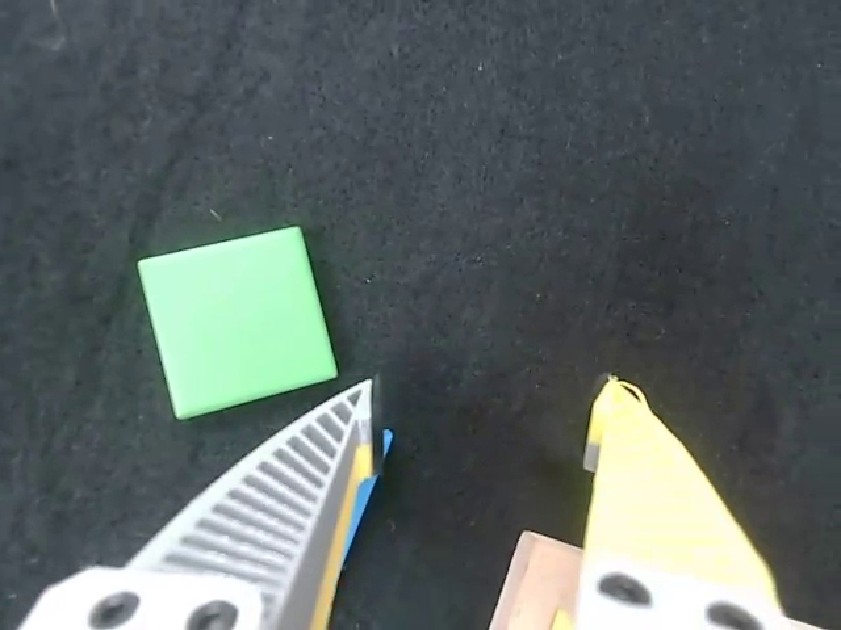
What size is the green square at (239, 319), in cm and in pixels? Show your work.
Actual span ≈ 3.4 cm
Opposite edges: (157, 341), (319, 299)
Span in pixels = √((319 - 157)² + (341 - 299)²) = 167 px
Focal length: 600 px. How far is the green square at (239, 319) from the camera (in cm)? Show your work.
Depth = focal length · actual span / span in pixels = 600 · 3.4 / 167 = 12.2 cm
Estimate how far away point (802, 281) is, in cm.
16.1
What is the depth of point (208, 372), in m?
0.124
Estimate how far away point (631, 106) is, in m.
0.156
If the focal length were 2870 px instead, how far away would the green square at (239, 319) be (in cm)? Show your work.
Depth = focal length · actual span / span in pixels = 2870 · 3.4 / 167 = 58.4 cm
